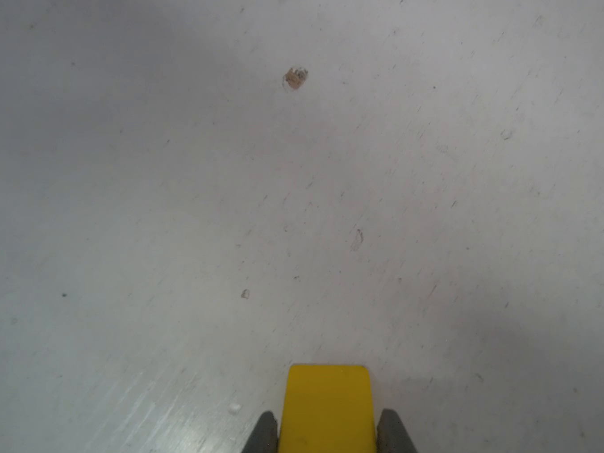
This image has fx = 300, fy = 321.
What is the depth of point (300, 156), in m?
0.126
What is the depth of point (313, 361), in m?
0.108
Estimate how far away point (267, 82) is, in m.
0.135
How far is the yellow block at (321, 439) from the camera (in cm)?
8.8
